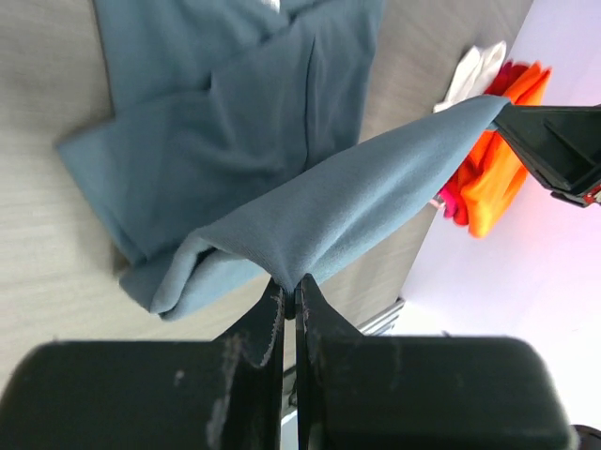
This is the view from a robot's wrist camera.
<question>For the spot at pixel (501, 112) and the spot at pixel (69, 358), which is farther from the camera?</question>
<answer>The spot at pixel (501, 112).</answer>
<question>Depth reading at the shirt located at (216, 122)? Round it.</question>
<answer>25 centimetres.</answer>
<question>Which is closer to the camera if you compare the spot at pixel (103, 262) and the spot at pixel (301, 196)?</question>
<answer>The spot at pixel (301, 196).</answer>
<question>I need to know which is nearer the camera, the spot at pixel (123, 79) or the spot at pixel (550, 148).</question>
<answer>The spot at pixel (123, 79).</answer>
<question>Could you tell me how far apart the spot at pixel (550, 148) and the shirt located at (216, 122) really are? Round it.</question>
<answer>25 centimetres.</answer>
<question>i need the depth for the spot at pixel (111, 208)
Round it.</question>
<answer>22 centimetres.</answer>
